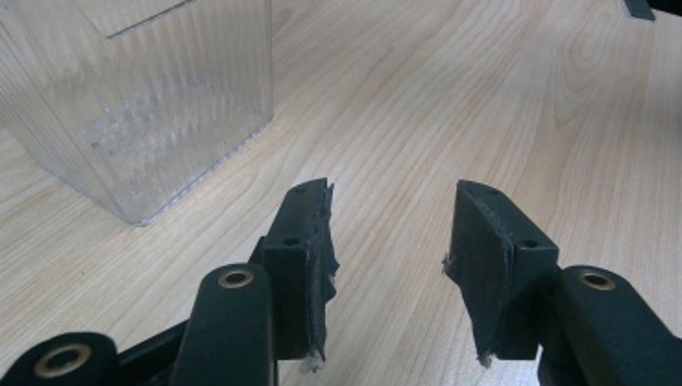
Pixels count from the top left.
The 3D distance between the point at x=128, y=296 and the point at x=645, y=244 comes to 9 inches.
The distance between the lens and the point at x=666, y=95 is 11 inches.
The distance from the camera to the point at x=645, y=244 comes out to 8 inches.
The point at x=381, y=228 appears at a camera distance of 8 inches.
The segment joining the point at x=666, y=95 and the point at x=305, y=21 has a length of 11 inches.
